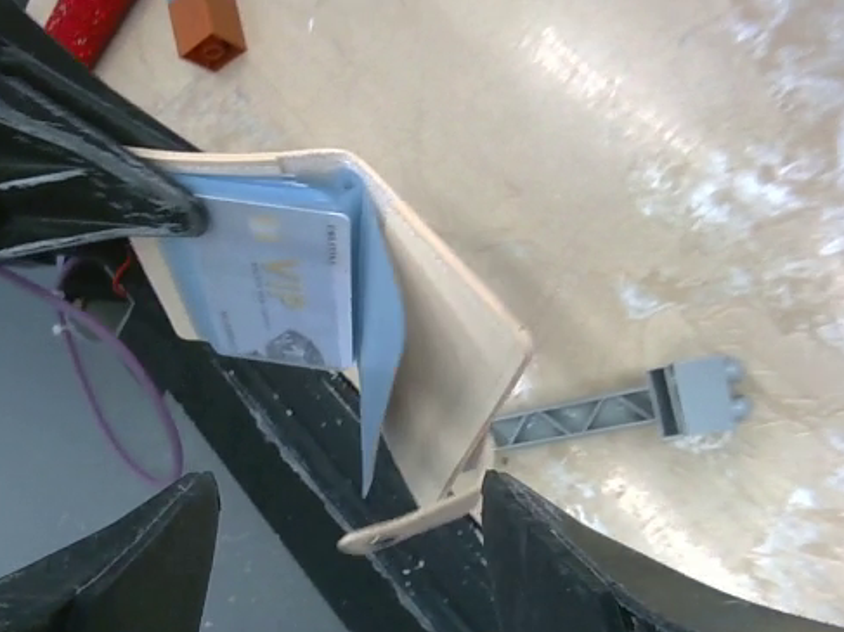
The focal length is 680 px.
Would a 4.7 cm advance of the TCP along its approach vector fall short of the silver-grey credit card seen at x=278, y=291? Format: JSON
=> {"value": true}
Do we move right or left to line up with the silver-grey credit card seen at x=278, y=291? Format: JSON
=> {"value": "left"}
